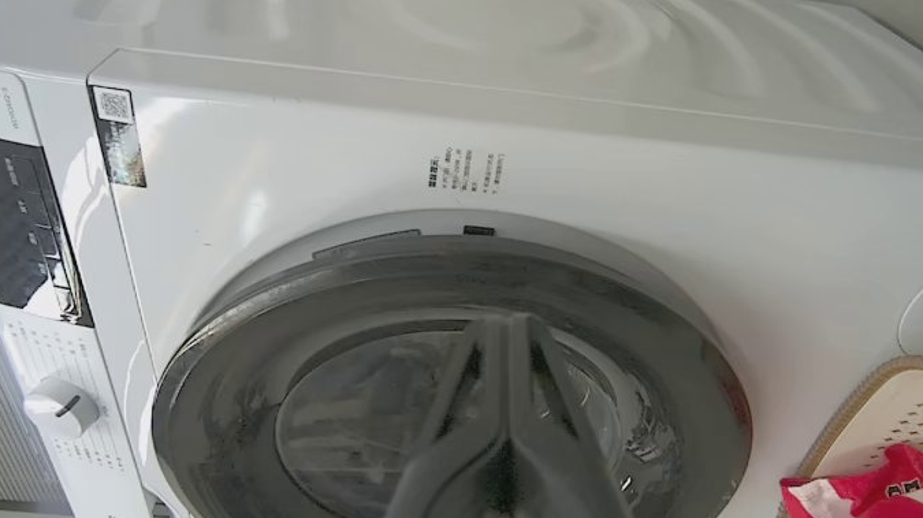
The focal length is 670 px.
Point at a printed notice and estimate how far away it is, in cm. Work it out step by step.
Position in the image: (465, 171)
Edge pixels: (428, 167), (503, 173)
Apparent size = sqrt((503 - 428)^2 + (173 - 167)^2) = 75 px
True size ≈ 5.0 cm
Depth = focal length * true size / apparent size = 670 * 5.0 / 75 = 44.7 cm
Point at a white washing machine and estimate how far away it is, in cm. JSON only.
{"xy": [306, 144], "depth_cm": 43.4}
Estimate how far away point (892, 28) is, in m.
0.762
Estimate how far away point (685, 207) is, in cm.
46.1
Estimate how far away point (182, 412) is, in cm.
50.4
